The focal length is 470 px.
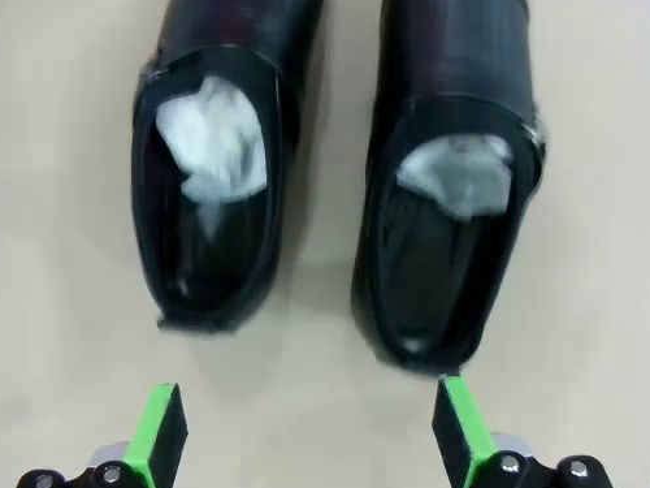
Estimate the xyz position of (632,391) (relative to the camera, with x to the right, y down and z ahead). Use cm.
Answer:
(24.4, 11.3, 30.5)

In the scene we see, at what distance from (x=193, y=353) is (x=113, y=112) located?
0.538 feet

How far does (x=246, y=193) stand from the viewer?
0.750 ft

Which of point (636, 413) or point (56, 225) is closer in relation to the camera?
point (56, 225)

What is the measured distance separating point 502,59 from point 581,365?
0.226m

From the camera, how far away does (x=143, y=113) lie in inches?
7.45

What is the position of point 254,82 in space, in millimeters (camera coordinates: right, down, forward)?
(-27, -63, 176)

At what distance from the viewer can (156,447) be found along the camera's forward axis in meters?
0.105

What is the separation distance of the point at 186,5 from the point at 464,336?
0.201 m

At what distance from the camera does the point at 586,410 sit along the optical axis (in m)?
0.307

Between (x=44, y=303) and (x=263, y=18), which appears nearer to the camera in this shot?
(x=263, y=18)

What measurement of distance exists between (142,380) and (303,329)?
12.0 cm

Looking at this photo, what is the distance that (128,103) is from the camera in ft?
0.874

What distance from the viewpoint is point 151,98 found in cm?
18.5

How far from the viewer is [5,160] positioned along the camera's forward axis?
0.272 metres

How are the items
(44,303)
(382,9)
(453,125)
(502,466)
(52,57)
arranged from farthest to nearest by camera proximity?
(44,303) → (52,57) → (382,9) → (453,125) → (502,466)

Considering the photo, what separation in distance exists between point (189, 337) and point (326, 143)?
0.151 meters

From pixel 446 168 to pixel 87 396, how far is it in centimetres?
28.9

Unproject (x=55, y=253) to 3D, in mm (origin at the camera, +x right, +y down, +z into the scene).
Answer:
(-182, 5, 285)

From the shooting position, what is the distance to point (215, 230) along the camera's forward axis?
23.0 centimetres

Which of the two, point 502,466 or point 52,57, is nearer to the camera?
point 502,466

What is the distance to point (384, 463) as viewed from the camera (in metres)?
0.314

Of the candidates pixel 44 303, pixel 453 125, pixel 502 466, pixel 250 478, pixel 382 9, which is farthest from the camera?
pixel 250 478
